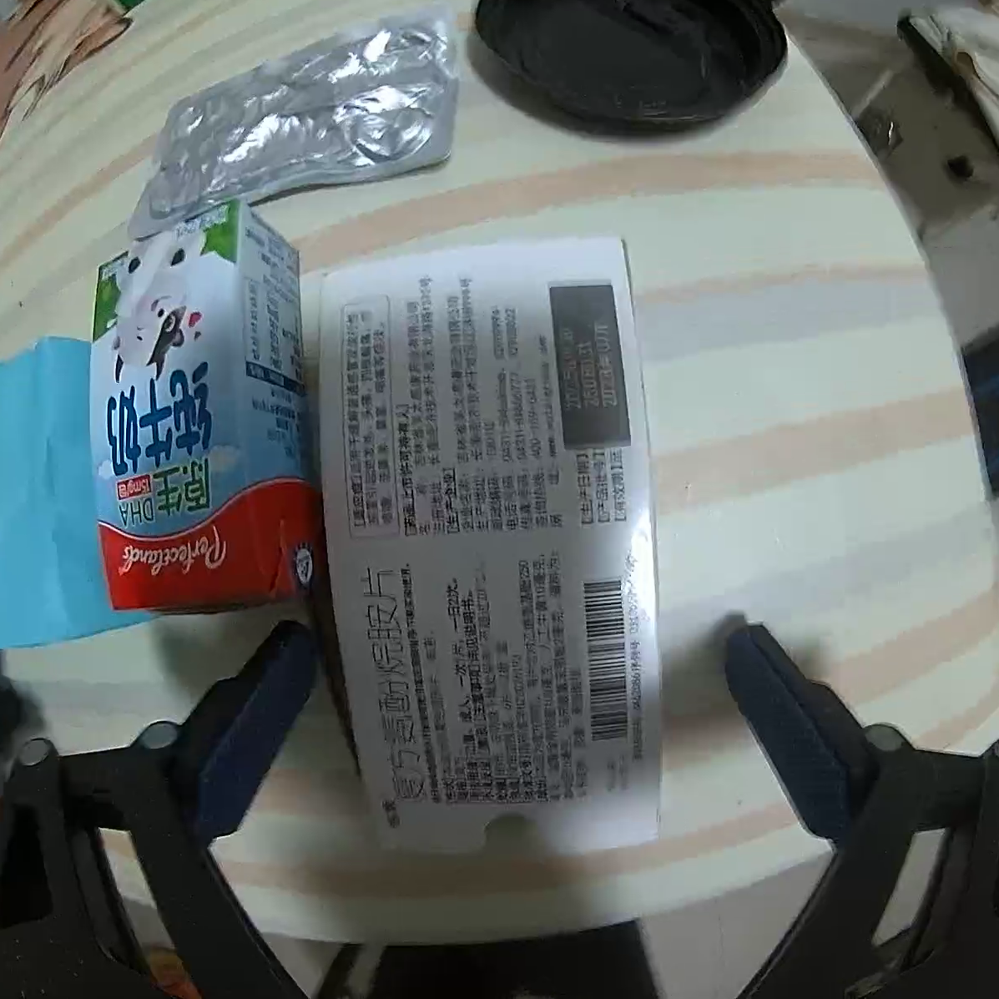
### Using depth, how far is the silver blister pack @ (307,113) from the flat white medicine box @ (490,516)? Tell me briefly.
Around 13.5 centimeters, point to point.

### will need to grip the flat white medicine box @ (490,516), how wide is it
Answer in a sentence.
I'd say 7.4 centimeters.

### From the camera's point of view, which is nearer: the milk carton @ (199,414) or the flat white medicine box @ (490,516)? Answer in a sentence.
The milk carton is closer.

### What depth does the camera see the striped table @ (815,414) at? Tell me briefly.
11.2 centimeters, roughly.

